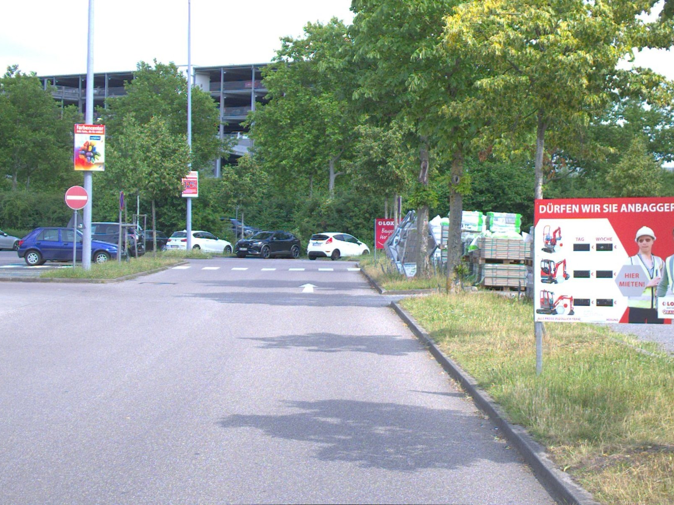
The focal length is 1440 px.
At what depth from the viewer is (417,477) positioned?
8.80m

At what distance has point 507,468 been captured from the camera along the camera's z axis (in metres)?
9.12

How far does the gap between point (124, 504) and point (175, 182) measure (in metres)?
46.1

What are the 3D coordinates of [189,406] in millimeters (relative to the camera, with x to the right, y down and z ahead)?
(-1236, 1287, 12131)

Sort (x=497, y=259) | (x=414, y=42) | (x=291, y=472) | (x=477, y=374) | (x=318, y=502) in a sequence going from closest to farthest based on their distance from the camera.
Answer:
1. (x=318, y=502)
2. (x=291, y=472)
3. (x=477, y=374)
4. (x=414, y=42)
5. (x=497, y=259)

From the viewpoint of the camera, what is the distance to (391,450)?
389 inches

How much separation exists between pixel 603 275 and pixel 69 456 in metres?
4.61

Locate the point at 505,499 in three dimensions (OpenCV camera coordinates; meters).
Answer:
(0.95, 1.38, 8.13)

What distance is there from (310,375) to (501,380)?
2545 millimetres

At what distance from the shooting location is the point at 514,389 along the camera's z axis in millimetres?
12005

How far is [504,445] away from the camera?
997 cm

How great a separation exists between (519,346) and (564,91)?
2837 mm

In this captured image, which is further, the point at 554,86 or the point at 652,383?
the point at 554,86

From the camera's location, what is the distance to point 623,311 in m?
11.6

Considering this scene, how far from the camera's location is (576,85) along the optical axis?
14.7m

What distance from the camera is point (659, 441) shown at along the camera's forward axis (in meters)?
9.21

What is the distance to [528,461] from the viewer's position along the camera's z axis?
9349mm

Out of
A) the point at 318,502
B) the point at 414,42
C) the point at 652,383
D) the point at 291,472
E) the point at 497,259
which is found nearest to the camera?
the point at 318,502

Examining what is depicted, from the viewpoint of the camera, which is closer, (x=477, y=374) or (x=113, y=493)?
(x=113, y=493)

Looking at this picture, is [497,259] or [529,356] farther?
[497,259]

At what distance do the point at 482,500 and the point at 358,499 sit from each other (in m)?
0.70

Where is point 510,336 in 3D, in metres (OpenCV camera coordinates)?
(2.11, 1.02, 17.55)

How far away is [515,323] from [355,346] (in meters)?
2.60
